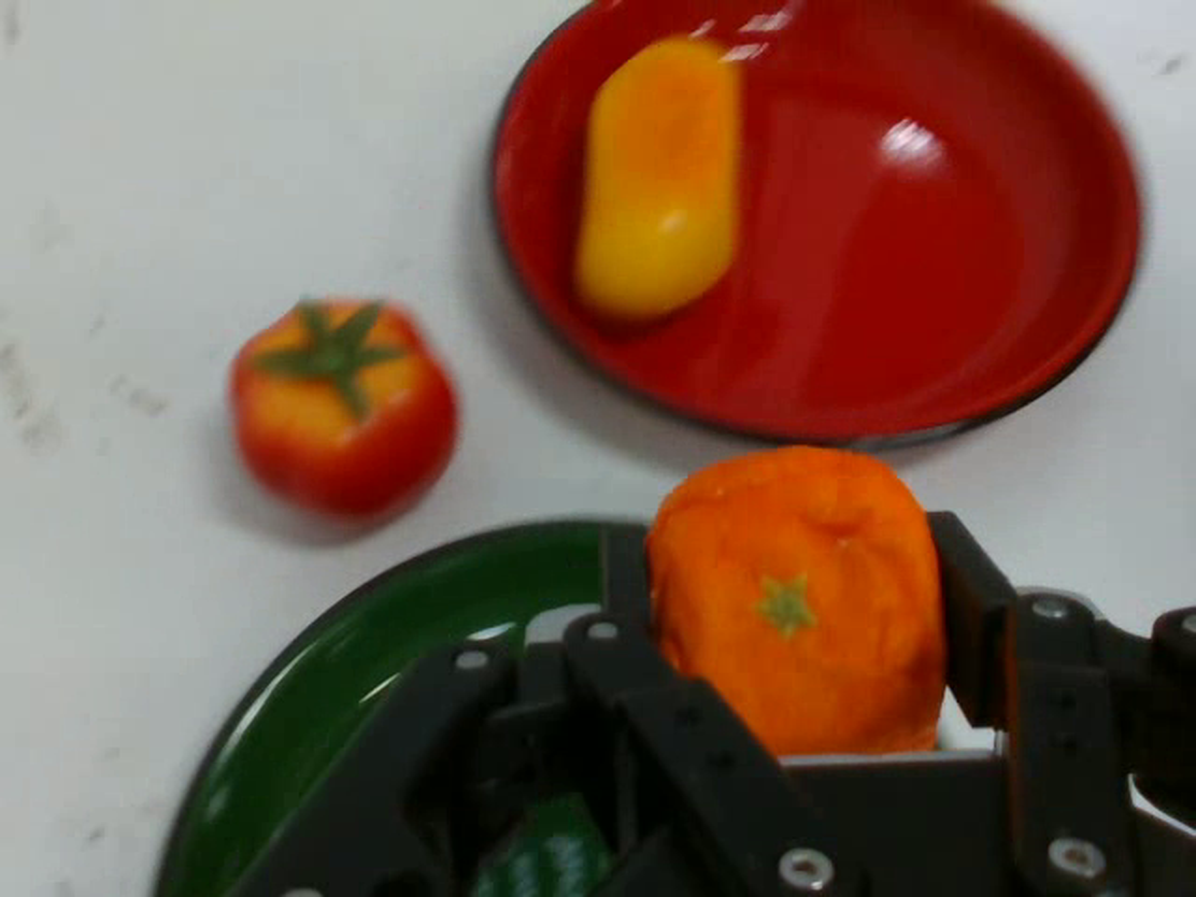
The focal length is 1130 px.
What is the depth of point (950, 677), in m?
0.171
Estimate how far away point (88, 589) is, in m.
0.361
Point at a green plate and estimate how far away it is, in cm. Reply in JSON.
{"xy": [479, 587], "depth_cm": 34.0}
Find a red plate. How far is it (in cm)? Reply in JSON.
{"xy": [940, 223], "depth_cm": 44.2}
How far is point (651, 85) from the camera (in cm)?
41.1
